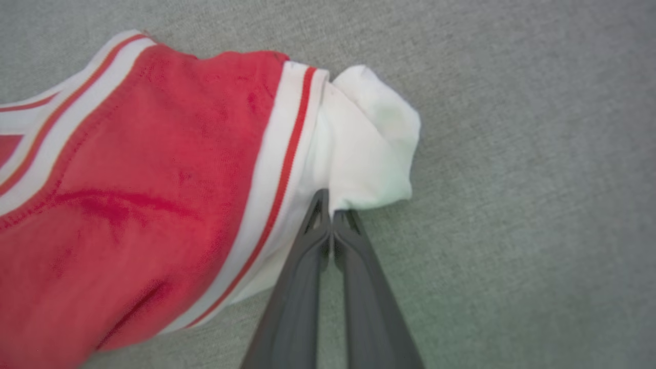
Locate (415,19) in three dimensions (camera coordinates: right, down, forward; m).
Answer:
(0.040, -0.074, 0.112)

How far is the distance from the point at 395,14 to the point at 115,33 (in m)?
0.144

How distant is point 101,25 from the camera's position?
0.417ft

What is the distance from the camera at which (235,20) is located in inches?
4.70

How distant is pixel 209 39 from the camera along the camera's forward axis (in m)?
0.119

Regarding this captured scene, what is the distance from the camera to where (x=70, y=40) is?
0.128 m

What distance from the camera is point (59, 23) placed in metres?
0.132

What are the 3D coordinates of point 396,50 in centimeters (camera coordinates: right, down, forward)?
(3.1, -5.9, 11.2)

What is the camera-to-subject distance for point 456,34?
0.110 meters

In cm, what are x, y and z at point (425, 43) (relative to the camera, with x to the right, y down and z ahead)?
(4.4, -6.1, 11.1)

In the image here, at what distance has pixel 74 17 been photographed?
13.1 centimetres

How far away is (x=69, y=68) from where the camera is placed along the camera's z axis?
0.410ft

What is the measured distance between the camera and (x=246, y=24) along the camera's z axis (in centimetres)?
11.8
